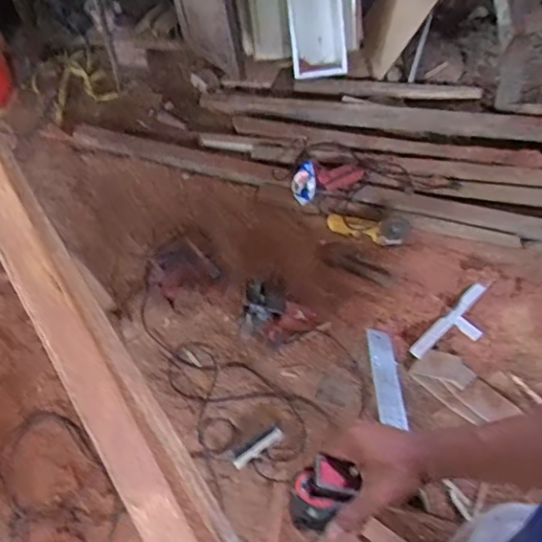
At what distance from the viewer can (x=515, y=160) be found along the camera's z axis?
210.9cm

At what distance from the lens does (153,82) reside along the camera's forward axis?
2.482 meters

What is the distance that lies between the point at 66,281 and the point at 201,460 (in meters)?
0.773

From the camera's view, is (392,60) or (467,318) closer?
(467,318)

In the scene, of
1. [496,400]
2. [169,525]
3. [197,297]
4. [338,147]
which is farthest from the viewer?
[338,147]

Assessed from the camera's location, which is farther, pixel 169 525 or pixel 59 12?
pixel 59 12

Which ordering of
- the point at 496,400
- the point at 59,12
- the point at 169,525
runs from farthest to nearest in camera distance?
the point at 59,12 → the point at 496,400 → the point at 169,525

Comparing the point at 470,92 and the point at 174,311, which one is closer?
the point at 174,311

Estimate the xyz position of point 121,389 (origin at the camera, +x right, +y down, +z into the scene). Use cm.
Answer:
(-25.3, 20.0, 97.0)

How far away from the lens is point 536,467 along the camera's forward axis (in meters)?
0.562

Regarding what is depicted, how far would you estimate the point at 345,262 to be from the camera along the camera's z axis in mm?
1949

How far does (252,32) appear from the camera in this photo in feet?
7.757

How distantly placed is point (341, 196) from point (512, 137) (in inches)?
29.33

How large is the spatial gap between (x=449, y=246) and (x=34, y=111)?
5.795ft

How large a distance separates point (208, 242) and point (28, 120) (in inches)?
40.41

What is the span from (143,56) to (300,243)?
1.127m

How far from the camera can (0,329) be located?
74.70 inches

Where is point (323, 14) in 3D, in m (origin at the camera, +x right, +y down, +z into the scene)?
(0.198, -0.970, 2.173)

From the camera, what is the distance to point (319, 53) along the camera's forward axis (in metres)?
2.308

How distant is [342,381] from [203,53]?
1.459 m

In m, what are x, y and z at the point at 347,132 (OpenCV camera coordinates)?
(0.300, -0.546, 2.266)

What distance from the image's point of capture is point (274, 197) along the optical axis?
2.102 metres

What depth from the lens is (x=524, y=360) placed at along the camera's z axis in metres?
1.734
